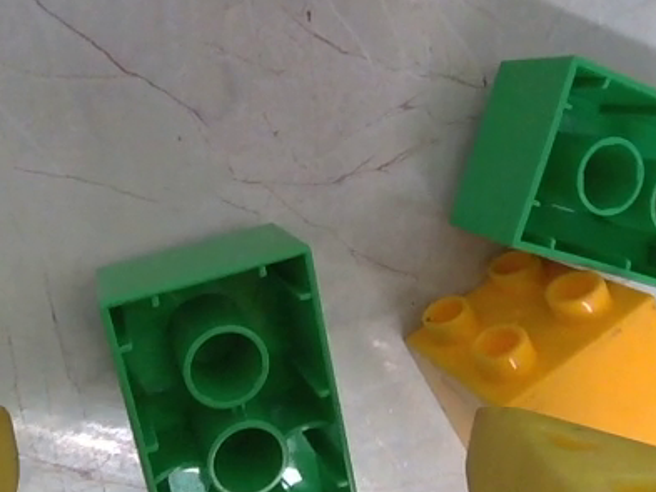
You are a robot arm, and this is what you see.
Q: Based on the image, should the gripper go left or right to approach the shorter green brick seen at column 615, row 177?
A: Right
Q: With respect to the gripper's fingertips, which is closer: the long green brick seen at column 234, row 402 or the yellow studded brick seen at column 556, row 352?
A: The long green brick
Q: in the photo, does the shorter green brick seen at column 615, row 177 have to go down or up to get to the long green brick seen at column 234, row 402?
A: Down
